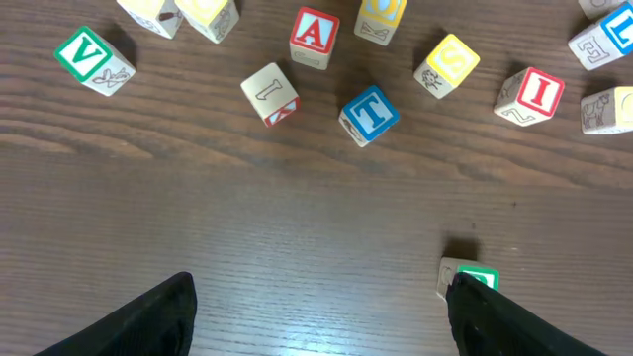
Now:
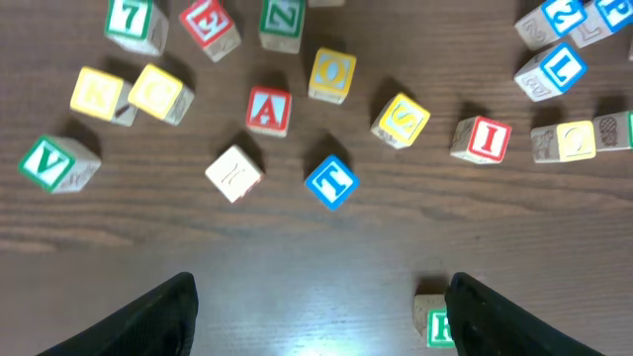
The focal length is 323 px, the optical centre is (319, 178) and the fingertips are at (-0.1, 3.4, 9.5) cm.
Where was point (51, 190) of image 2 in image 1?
[84, 81]
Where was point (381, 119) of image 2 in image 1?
[428, 57]
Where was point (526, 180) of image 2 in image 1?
[572, 151]
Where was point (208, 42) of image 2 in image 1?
out of view
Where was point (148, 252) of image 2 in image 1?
[167, 170]
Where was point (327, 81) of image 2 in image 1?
[377, 10]
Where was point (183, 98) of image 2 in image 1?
[229, 13]
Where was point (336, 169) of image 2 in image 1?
[376, 100]
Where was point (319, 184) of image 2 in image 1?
[357, 113]
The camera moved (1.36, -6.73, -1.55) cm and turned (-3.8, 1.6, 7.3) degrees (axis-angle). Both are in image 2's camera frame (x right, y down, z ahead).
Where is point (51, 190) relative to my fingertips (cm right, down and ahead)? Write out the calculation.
Match in image 1: (84, 81)
Lens distortion: small
Without the rotation = (84, 81) rotated by (3.8, -1.6, -7.3) degrees = (53, 88)
Disparity in y = 88 - 190 = -102 px
Pixels from centre = 88 - 178 = -90 px
Depth = (focal length * move down - pixels from centre * move ahead) / disparity = (323 * (-6.73) - (-90) * (-1.55)) / (-102) = (-2173.79 - 139.5) / (-102) = -2313.29 / (-102) = 22.7 cm
Right of the camera ~ -19.1 cm
Down from the camera ~ 0.9 cm
From the fingertips = (right, down, depth) - fingertips = (-19.1, 0.9, 22.7) - (-0.1, 3.4, 9.5) = (-19.0, -2.5, 13.2) cm
Between the fingers? no
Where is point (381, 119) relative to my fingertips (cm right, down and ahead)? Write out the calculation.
Match in image 1: (428, 57)
Lens distortion: small
Without the rotation = (428, 57) rotated by (3.8, -1.6, -7.3) degrees = (403, 20)
Disparity in y = 20 - 119 = -99 px
Pixels from centre = 20 - 178 = -158 px
Depth = (focal length * move down - pixels from centre * move ahead) / disparity = (323 * (-6.73) - (-158) * (-1.55)) / (-99) = (-2173.79 - 244.9) / (-99) = -2418.69 / (-99) = 24.4 cm
Right of the camera = (x - centre x) * depth / focal length = (381 - 319) * 24.4 / 323 = 4.7 cm
Down from the camera = (y - centre y) * depth / focal length = (119 - 178) * 24.4 / 323 = -4.5 cm
From the fingertips = (right, down, depth) - fingertips = (4.7, -4.5, 24.4) - (-0.1, 3.4, 9.5) = (4.8, -7.9, 14.9) cm
Between the fingers? no
